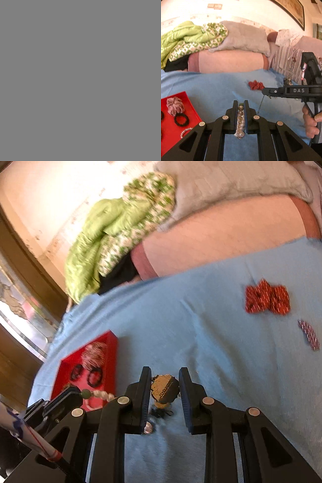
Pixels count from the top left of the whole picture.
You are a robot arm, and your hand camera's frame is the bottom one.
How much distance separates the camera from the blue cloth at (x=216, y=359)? 8.8 inches.
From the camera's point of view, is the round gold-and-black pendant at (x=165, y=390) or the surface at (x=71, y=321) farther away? The surface at (x=71, y=321).
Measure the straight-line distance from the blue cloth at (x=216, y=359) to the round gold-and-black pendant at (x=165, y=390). 5.8 inches.
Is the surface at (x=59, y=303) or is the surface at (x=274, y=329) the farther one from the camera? The surface at (x=59, y=303).
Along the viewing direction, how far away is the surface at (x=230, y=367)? 7.9 inches.
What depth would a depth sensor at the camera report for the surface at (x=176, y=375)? 9.5 inches.
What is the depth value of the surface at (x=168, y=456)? 5.6 inches.
